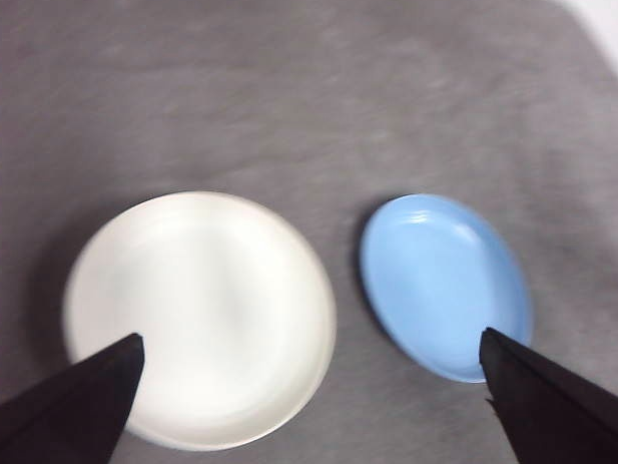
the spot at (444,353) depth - 44 cm
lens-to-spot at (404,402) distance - 41 cm
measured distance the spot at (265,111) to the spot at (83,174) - 20 cm
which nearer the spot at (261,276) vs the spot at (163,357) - the spot at (163,357)
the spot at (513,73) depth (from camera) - 77 cm
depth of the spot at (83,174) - 39 cm
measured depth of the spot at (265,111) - 51 cm
